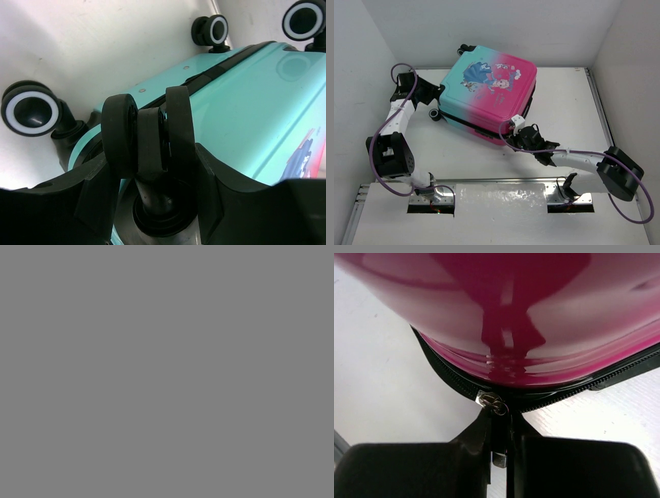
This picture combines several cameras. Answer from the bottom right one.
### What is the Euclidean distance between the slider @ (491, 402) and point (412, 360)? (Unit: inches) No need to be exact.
7 inches

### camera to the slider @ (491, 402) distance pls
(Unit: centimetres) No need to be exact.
13 centimetres

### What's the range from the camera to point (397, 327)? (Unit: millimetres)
265 millimetres

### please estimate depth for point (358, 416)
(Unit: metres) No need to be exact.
0.25 metres

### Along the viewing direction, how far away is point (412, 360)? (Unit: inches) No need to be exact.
10 inches

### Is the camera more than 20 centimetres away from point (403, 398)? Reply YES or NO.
YES

